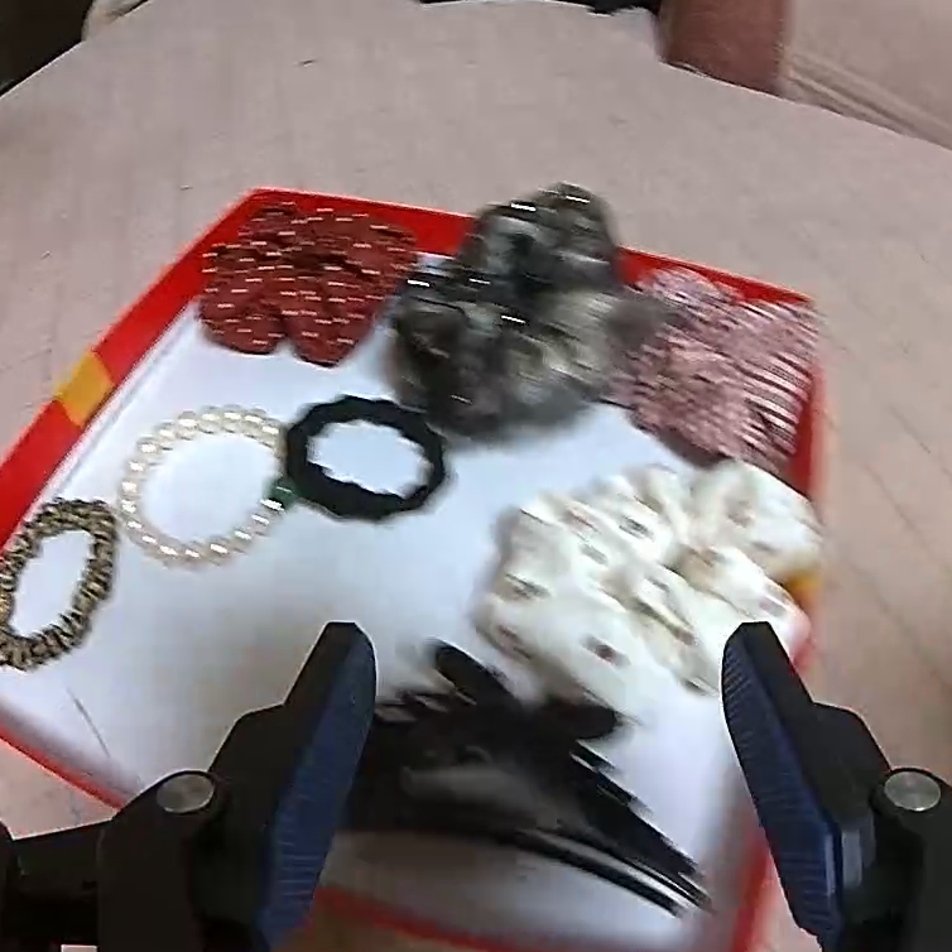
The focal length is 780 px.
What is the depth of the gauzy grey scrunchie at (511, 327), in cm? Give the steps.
Real size ≈ 7.4 cm
Edge pixels: (464, 236), (569, 419)
Size in pixels = sqrt((569 - 464)^2 + (419 - 236)^2) = 211 px
Depth = focal length * real size / size in pixels = 780 * 7.4 / 211 = 27.4 cm
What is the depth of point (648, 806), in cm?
19.5
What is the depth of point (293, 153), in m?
0.425
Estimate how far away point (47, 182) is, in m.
0.410
